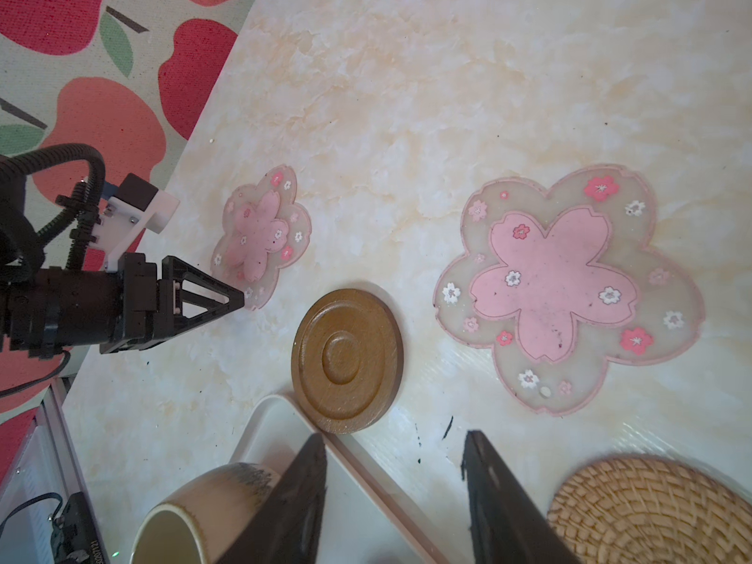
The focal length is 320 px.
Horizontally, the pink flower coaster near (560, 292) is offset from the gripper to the right.
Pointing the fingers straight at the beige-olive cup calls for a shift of 12.1cm left and 13.1cm down.
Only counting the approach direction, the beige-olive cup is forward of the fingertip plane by 4.6cm.
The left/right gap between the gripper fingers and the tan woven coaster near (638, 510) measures 13.0cm right.
